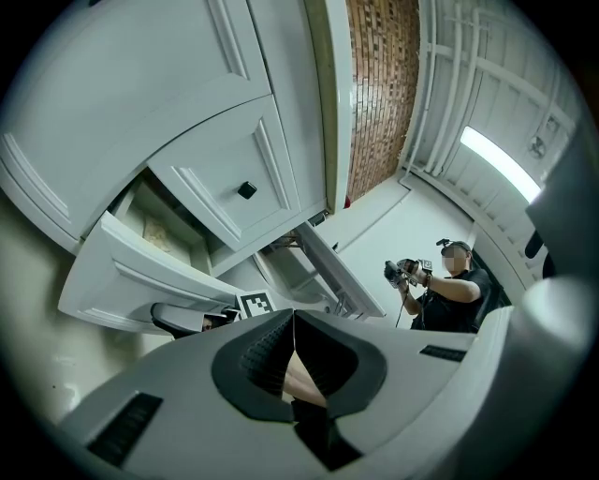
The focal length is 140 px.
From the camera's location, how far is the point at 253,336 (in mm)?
66

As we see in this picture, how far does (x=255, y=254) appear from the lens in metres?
0.692

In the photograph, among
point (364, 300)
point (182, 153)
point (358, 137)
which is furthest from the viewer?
point (358, 137)

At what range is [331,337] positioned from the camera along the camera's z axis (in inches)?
2.53

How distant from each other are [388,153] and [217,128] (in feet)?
5.698

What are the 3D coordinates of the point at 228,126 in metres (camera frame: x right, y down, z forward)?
(-0.106, -0.171, 0.165)

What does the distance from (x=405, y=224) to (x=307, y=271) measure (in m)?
1.154

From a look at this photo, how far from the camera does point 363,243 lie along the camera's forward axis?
1268mm

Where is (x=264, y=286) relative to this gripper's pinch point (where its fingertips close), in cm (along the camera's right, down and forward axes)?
(-17.3, 16.7, 52.8)

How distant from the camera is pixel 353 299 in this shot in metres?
0.658

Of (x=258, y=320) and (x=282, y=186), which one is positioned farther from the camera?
(x=282, y=186)

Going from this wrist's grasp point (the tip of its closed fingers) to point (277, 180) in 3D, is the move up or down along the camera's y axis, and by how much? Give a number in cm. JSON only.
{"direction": "up", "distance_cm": 17.8}

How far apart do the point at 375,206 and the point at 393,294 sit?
939 mm

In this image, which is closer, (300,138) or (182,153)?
(182,153)

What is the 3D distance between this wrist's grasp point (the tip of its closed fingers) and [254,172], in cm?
24.7

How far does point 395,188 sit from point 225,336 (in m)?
2.057

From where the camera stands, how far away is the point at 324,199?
42.2cm

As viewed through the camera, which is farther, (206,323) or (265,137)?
(265,137)

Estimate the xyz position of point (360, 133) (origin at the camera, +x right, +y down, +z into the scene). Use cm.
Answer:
(46.3, -80.3, 87.1)

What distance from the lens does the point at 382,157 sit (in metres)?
1.232

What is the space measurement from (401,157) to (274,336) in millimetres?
2250

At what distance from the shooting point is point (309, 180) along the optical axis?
1.107 feet

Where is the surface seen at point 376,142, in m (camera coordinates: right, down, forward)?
(0.698, -0.876, 1.037)

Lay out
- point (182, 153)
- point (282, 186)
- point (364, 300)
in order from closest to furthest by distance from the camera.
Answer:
point (182, 153)
point (282, 186)
point (364, 300)

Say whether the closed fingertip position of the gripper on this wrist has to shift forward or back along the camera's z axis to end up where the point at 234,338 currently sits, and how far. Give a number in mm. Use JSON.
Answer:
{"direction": "back", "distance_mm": 47}

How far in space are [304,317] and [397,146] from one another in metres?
1.955

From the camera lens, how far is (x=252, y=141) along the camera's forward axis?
7.98 inches
